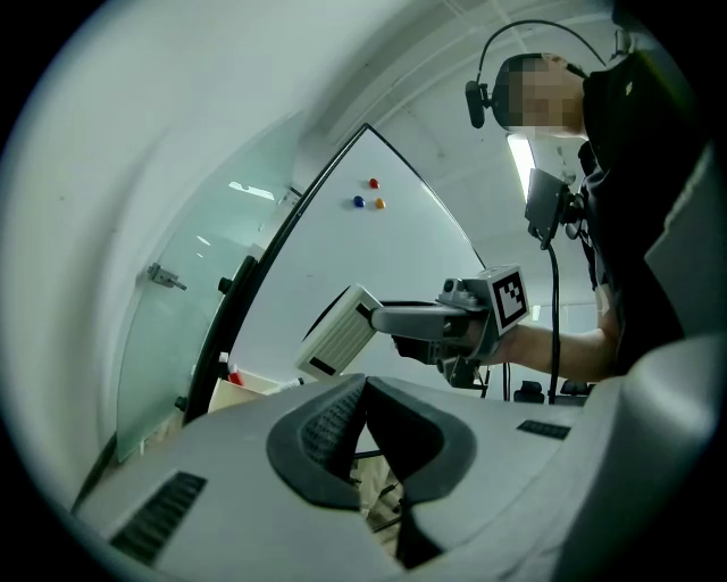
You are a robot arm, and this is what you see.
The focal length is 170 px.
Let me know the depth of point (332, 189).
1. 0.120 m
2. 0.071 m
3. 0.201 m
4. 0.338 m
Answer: 4
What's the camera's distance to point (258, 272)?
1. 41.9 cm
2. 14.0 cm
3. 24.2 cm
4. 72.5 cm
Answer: 3
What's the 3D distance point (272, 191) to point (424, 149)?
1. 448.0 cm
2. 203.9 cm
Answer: 2
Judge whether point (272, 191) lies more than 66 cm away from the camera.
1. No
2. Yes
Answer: 2
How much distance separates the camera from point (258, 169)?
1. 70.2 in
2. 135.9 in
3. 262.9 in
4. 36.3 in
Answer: 4
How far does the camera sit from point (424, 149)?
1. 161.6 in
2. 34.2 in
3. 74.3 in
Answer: 3
